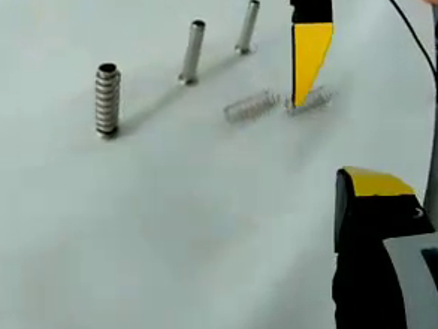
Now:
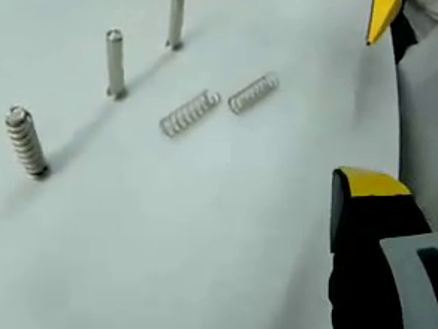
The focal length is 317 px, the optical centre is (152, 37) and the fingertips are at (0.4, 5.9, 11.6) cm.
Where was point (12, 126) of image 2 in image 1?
[102, 79]
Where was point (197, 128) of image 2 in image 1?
[255, 122]
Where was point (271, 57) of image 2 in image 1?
[328, 74]
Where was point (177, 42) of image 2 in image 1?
[245, 47]
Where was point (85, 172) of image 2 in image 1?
[151, 140]
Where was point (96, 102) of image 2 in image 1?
[167, 83]
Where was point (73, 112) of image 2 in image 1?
[145, 89]
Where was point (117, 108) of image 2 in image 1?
[186, 92]
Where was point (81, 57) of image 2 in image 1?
[156, 44]
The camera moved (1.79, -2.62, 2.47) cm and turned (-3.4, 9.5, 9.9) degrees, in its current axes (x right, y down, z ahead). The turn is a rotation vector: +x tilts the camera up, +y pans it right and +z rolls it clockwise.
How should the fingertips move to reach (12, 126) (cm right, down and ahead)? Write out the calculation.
Same point in image 1: (102, 79)
Lens distortion: too large to triangulate
Depth by eye: about 15.2 cm
Right of the camera: about -7.4 cm
Down from the camera: about 4.7 cm
Offset = (right, down, depth) - fingertips = (-7.4, 4.7, 15.2) - (0.4, 5.9, 11.6) = (-7.8, -1.2, 3.6) cm
Would closing now pinch that exact spot? no
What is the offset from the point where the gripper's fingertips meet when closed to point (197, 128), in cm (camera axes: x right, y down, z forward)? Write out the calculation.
Same point in image 1: (255, 122)
Lens distortion: small
Corrected for the turn = (255, 122) rotated by (3.4, -9.5, -9.9) degrees = (209, 86)
Parallax in y = 86 - 128 = -42 px
Pixels from centre = 86 - 37 = 49 px
Depth = (focal length * move down - pixels from centre * move ahead) / parallax = (317 * (-2.62) - 49 * 2.47) / (-42) = (-830.54 - 121.03) / (-42) = -951.57 / (-42) = 22.7 cm
Right of the camera: about 3.3 cm
Down from the camera: about 6.8 cm
Offset = (right, down, depth) - fingertips = (3.3, 6.8, 22.7) - (0.4, 5.9, 11.6) = (2.9, 0.9, 11.1) cm
Would closing now pinch that exact spot? no
